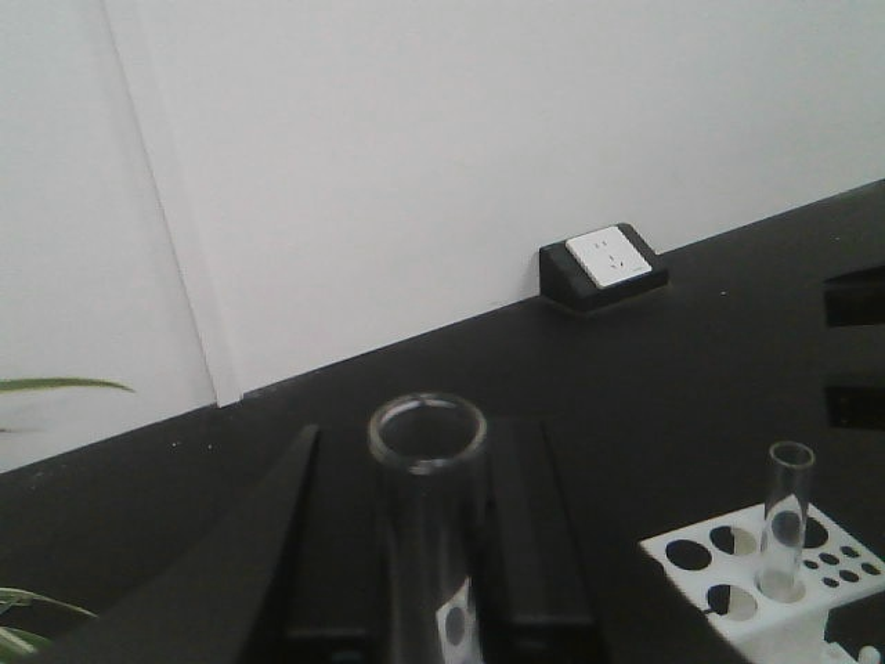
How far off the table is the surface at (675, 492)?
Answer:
0.0 inches.
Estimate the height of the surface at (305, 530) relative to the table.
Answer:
12.7 inches.
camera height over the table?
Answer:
15.1 inches.
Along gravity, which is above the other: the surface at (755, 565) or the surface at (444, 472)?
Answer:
The surface at (444, 472).
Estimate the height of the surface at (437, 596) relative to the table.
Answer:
12.1 inches.
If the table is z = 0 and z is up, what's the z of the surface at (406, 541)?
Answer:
12.4 inches.
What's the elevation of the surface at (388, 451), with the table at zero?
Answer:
12.8 inches.
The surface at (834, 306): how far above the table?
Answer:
9.4 inches.
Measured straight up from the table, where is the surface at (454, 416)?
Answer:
12.8 inches.
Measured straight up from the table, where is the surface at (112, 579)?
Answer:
0.0 inches.
